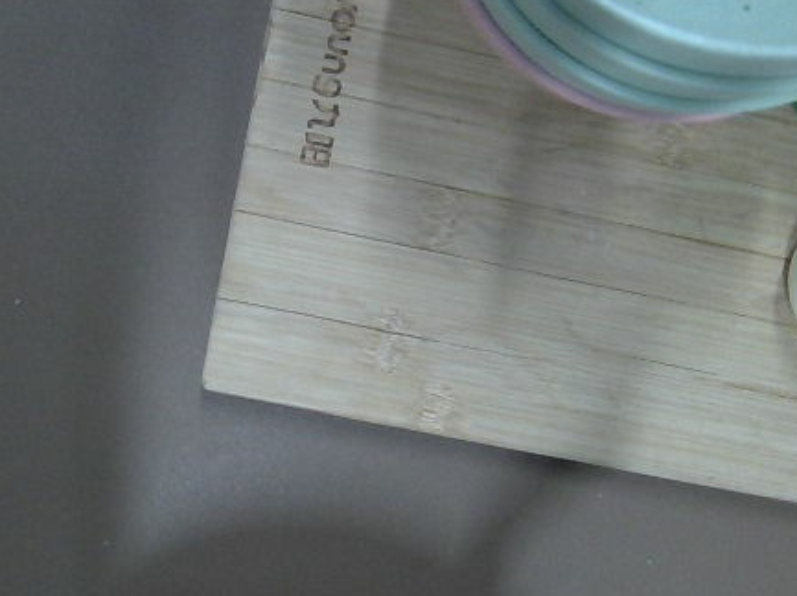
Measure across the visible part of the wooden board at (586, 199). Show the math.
Real span ≈ 19.4 cm
Opposite edges: (249, 135), (795, 239)
Span in the image = √((795 - 249)² + (239 - 135)²) = 556 px
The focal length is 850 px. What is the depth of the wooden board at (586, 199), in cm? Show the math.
Depth = focal length × real span / span in the image = 850 × 19.4 / 556 = 29.7 cm
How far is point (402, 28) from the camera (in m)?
0.283
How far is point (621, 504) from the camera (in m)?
0.330
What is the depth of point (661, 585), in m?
0.336
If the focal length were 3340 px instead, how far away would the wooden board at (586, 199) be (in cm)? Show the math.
Depth = focal length × real span / span in the image = 3340 × 19.4 / 556 = 116.5 cm
